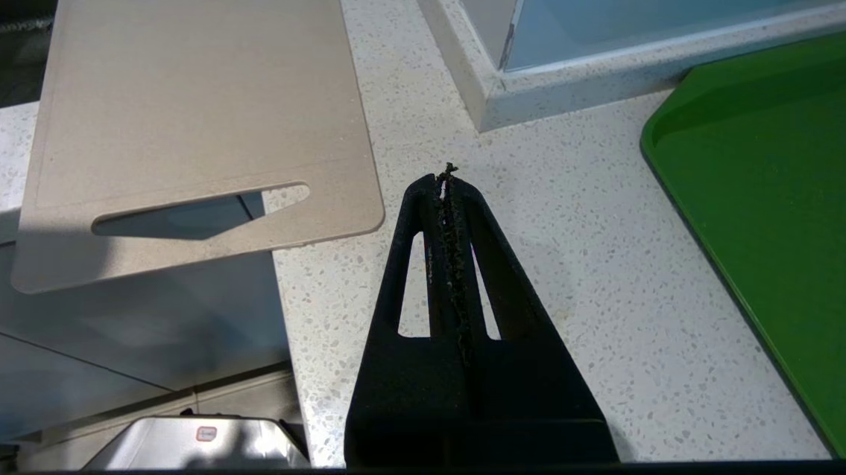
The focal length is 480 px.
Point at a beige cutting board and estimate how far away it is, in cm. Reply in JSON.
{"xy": [200, 101], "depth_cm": 37.7}
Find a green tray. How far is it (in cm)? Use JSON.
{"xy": [756, 135], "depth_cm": 37.1}
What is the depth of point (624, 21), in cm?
32.6
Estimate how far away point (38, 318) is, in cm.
52.8
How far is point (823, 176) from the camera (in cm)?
35.2
